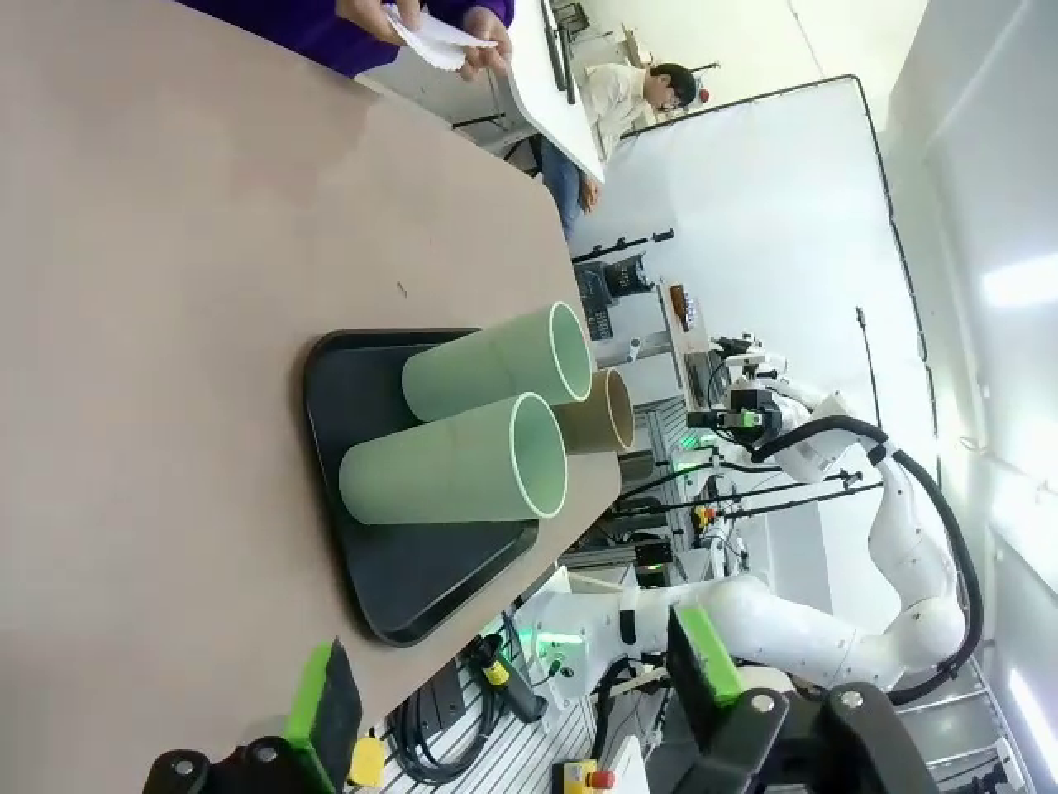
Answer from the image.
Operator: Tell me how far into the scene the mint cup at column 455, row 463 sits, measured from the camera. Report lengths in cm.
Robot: About 38.7cm.
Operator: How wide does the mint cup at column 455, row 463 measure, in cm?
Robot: About 7.4cm.
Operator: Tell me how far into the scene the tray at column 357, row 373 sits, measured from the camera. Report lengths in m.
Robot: About 0.473m.
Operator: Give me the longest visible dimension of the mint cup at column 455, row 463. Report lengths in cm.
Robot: About 16.8cm.
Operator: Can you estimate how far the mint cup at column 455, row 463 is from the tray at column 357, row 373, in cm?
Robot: About 14.0cm.
